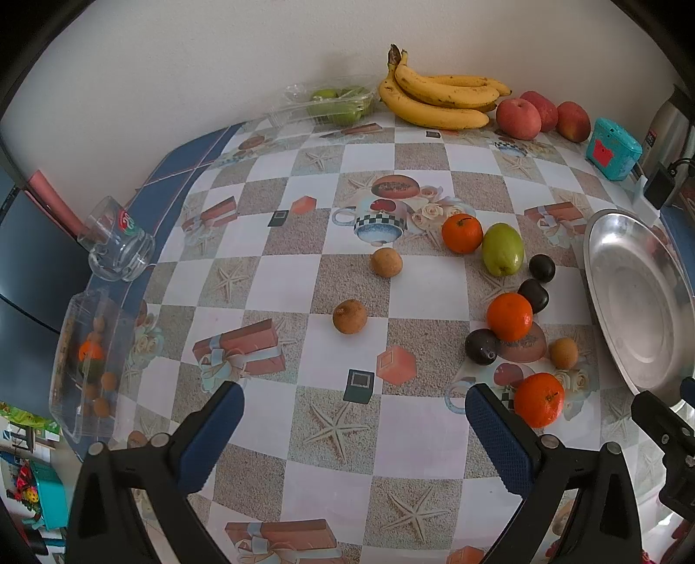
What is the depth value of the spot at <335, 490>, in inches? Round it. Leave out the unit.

6

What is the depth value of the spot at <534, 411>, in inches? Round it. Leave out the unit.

5

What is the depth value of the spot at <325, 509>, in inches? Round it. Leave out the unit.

6

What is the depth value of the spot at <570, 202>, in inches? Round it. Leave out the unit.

9

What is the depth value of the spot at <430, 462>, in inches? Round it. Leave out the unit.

6

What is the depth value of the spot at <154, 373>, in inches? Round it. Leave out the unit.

9

